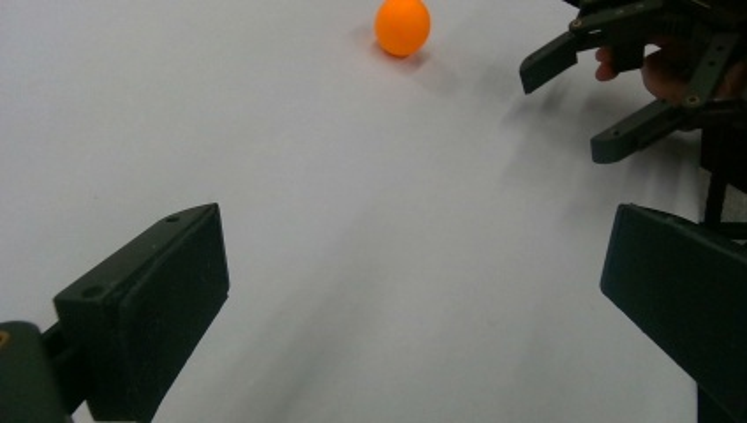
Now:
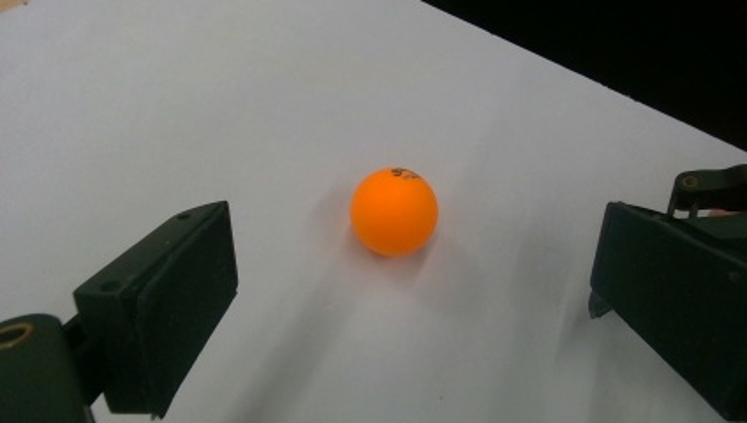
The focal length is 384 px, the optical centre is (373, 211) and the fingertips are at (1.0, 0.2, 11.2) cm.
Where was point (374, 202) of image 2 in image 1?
[391, 11]
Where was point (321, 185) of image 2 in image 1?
[355, 23]
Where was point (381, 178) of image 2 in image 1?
out of view
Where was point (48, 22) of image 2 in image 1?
out of view
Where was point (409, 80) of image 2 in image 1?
out of view
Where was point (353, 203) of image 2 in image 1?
[377, 18]
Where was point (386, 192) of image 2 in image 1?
[399, 5]
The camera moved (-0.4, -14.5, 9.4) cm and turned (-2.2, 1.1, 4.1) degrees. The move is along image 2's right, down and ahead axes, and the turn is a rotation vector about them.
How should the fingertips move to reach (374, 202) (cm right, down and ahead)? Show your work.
Match in image 1: (391, 11)
Lens distortion: small
With the camera's turn undone = (391, 11) rotated by (2.2, -1.1, -4.1) degrees = (369, -9)
Disparity in y = -9 - 202 = -211 px
Pixels from centre = -9 - 211 = -220 px
Depth = (focal length * move down - pixels from centre * move ahead) / disparity = (384 * (-14.5) - (-220) * 9.4) / (-211) = (-5568 - (-2068)) / (-211) = -3500 / (-211) = 16.6 cm
Right of the camera = (x - centre x) * depth / focal length = (374 - 373) * 16.6 / 384 = 0.0 cm
Down from the camera = (y - centre y) * depth / focal length = (202 - 211) * 16.6 / 384 = -0.4 cm
From the fingertips = (right, down, depth) - fingertips = (0.0, -0.4, 16.6) - (1.0, 0.2, 11.2) = (-1.0, -0.6, 5.4) cm
Between the fingers? no
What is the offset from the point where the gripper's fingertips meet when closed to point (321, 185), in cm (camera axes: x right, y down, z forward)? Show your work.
Match in image 1: (355, 23)
Lens distortion: small
With the camera's turn undone = (355, 23) rotated by (2.2, -1.1, -4.1) degrees = (333, 6)
Disparity in y = 6 - 185 = -179 px
Pixels from centre = 6 - 211 = -205 px
Depth = (focal length * move down - pixels from centre * move ahead) / disparity = (384 * (-14.5) - (-205) * 9.4) / (-179) = (-5568 - (-1927)) / (-179) = -3641 / (-179) = 20.3 cm
Right of the camera = (x - centre x) * depth / focal length = (321 - 373) * 20.3 / 384 = -2.7 cm
Down from the camera = (y - centre y) * depth / focal length = (185 - 211) * 20.3 / 384 = -1.4 cm
From the fingertips = (right, down, depth) - fingertips = (-2.7, -1.4, 20.3) - (1.0, 0.2, 11.2) = (-3.7, -1.6, 9.1) cm
Between the fingers? no
